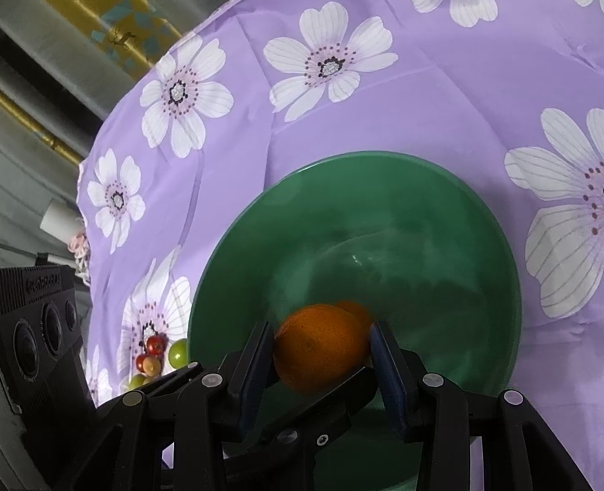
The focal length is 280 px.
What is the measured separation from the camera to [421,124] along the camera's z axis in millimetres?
251

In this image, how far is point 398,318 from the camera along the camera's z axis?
0.592ft

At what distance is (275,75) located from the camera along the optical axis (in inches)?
16.98

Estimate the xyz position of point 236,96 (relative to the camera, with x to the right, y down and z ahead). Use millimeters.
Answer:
(-125, -275, 457)

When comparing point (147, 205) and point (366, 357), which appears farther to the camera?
point (147, 205)

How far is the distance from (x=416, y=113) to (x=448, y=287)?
199 mm

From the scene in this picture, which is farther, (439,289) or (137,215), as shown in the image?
(137,215)

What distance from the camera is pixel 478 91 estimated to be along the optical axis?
9.18 inches

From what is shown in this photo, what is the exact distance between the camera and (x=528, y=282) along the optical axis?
0.14m

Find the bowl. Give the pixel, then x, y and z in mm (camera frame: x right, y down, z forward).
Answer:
(460, 225), at (89, -12, 140)

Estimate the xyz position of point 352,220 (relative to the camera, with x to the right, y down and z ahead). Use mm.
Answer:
(39, -19, 213)

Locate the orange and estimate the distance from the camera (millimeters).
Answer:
[319,343], 112 millimeters

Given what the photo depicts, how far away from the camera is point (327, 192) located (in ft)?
0.66

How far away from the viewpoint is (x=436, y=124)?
0.24 m

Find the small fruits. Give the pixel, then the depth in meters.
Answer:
[160,352], 0.318 meters

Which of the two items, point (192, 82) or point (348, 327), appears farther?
point (192, 82)

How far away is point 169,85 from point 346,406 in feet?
1.97

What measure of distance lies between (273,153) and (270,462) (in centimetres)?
34.7

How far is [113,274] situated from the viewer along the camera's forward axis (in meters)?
0.54
